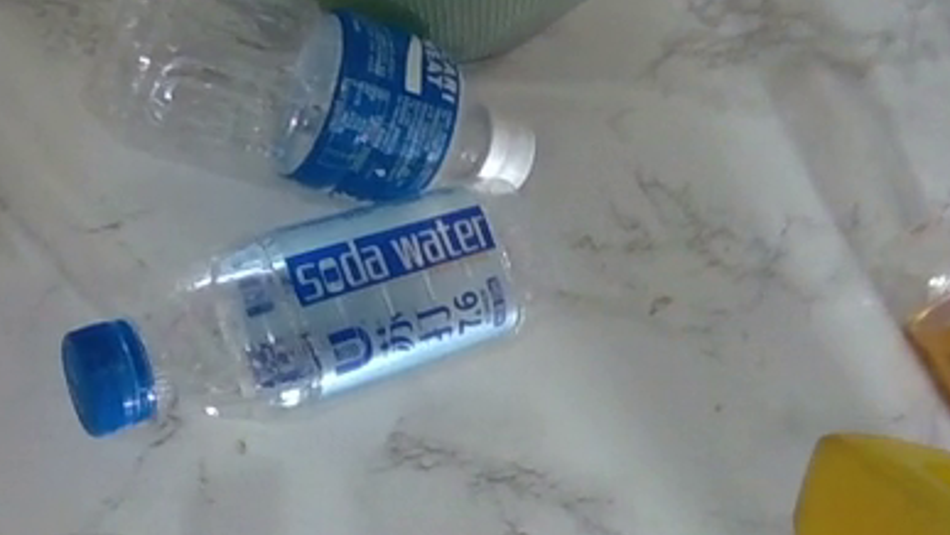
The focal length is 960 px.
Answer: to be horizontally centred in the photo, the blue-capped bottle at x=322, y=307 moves right.
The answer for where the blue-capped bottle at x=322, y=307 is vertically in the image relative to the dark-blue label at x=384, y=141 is down.
